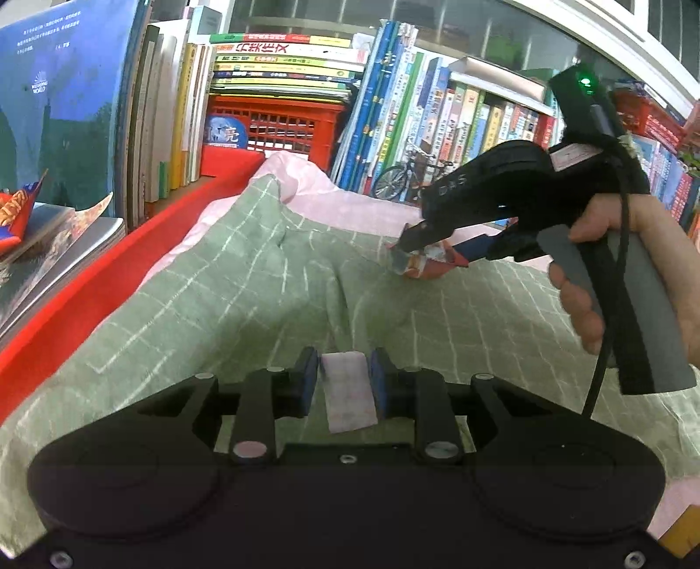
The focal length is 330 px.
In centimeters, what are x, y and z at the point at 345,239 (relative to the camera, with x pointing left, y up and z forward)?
(0.2, 3.9, 34.4)

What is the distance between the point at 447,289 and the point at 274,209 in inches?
7.10

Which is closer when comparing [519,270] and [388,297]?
[388,297]

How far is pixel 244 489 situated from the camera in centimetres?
4.8

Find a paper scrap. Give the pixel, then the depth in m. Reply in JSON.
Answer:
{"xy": [348, 394], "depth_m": 0.138}

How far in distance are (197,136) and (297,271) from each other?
0.303 metres

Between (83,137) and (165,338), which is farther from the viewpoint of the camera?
(83,137)

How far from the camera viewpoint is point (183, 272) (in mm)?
198

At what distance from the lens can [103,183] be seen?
211 millimetres

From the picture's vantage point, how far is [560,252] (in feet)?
0.508

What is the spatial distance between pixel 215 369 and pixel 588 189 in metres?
0.215

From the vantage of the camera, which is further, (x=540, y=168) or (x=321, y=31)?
(x=321, y=31)

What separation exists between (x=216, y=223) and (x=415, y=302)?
18.4cm

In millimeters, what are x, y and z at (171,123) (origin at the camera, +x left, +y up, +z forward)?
(222, 193, 338)

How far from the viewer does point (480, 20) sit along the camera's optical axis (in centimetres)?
56.6

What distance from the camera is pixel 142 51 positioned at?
210mm

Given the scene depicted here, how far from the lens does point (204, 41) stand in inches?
16.09

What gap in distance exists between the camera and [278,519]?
0.041 metres
